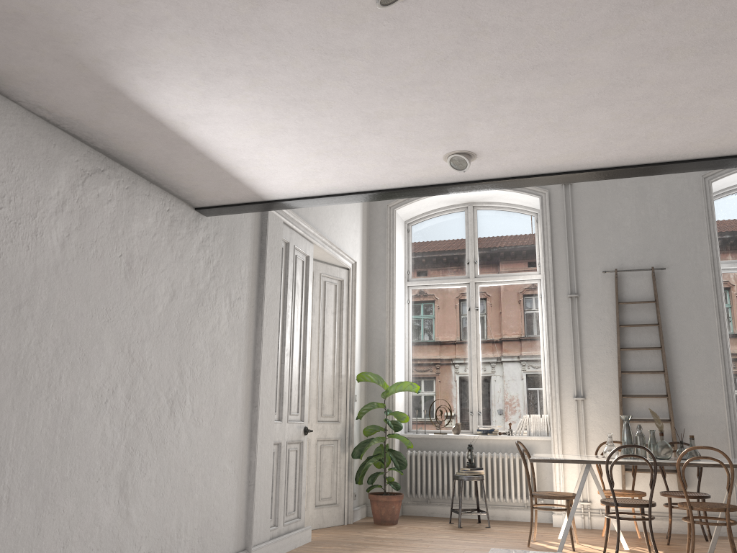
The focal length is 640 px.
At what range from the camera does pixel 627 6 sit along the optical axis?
2.19m

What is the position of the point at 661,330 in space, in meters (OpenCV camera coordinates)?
(3.16, 0.53, 6.88)

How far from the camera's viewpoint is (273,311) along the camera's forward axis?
17.7 feet

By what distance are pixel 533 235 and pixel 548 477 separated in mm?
2941

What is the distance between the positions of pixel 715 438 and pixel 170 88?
6.37 m

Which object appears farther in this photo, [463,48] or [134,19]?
[463,48]

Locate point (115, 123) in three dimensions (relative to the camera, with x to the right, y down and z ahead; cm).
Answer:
(-123, -77, 309)

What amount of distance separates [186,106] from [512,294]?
5.84 m

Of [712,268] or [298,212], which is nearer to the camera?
[298,212]

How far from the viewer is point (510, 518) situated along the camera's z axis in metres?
7.25

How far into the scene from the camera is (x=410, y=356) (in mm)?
8231

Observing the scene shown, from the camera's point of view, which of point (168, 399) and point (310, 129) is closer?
point (310, 129)

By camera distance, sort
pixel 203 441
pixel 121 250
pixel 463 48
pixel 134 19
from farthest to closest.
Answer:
1. pixel 203 441
2. pixel 121 250
3. pixel 463 48
4. pixel 134 19

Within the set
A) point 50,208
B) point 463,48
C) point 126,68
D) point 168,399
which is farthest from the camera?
point 168,399

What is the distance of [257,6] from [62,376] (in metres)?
2.00

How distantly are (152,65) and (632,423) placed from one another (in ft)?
20.2

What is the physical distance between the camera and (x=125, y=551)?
11.4 ft

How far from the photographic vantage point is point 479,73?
262 centimetres

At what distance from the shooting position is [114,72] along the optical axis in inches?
104

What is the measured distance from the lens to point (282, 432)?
216 inches

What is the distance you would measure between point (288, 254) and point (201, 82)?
10.4 ft

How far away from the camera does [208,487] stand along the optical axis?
4.29 metres

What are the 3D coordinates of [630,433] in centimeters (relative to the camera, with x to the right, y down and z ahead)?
(244, 140, 593)
